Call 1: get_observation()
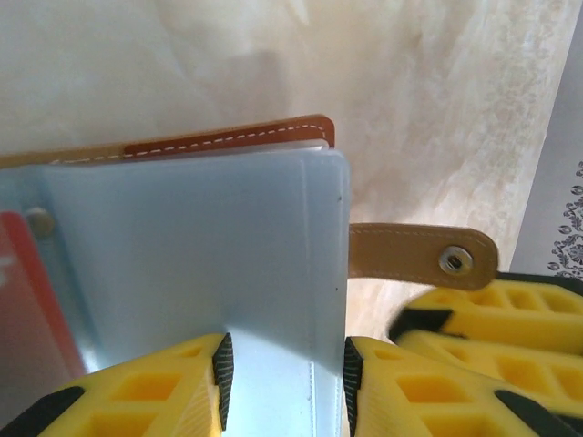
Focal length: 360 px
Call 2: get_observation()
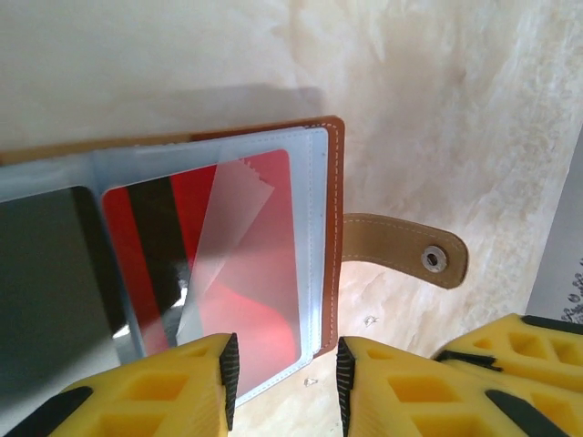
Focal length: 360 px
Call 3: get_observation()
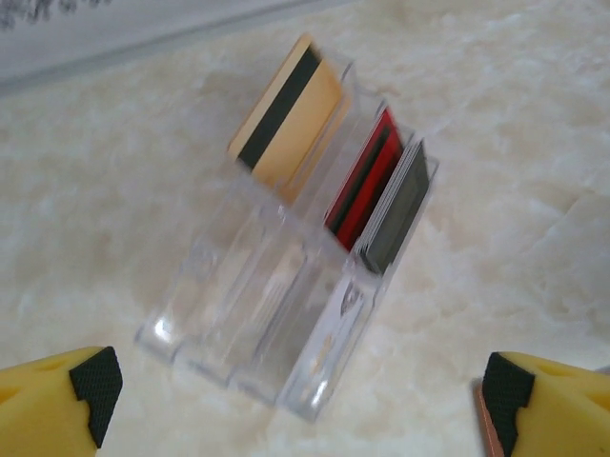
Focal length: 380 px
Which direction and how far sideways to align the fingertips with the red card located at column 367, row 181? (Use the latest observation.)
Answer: Right by 1.7 inches.
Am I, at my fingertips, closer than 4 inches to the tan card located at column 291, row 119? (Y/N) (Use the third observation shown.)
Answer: N.
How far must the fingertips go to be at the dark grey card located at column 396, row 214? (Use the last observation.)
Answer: 7.1 inches.
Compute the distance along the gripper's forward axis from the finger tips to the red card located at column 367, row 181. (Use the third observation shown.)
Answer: 6.5 inches.
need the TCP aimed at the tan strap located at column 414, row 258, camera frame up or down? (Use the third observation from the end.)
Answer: Up.
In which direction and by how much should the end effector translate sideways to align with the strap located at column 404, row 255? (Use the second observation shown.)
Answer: Right by 1.7 inches.
